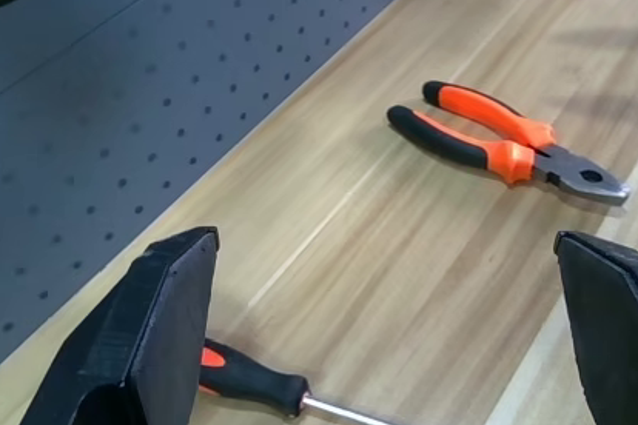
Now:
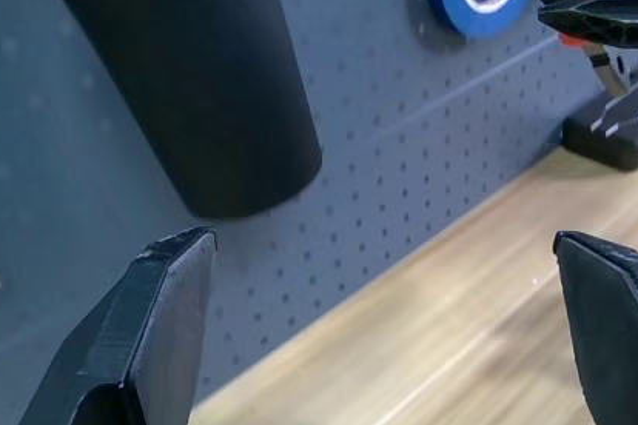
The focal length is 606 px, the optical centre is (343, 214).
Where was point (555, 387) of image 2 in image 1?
[463, 197]
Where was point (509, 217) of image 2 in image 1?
[395, 36]
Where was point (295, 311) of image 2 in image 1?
[168, 173]
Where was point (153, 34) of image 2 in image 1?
out of view
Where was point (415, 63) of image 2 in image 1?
out of view
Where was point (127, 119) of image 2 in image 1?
out of view
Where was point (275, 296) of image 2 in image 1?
[138, 156]
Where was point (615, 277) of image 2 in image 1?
on the gripper
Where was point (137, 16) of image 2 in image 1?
out of view
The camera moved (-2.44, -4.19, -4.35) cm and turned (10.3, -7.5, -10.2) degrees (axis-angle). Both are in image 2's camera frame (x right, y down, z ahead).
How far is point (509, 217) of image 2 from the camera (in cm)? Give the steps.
In image 1: (395, 36)
Lens distortion: small
With the camera's turn undone = (395, 36) rotated by (-10.3, 7.5, 10.2) degrees = (494, 165)
Parallax in y = 165 − 217 = -52 px
Pixels from centre = 165 − 214 = -49 px
Depth = (focal length × move down − pixels from centre × move ahead) ÷ parallax = (606 × (-4.19) − (-49) × (-4.35)) ÷ (-52) = (-2539.14 − 213.15) ÷ (-52) = -2752.29 ÷ (-52) = 52.9 cm
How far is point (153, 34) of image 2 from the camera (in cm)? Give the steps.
In image 1: out of view, so can't triangulate
Estimated depth ≈ 18.9 cm
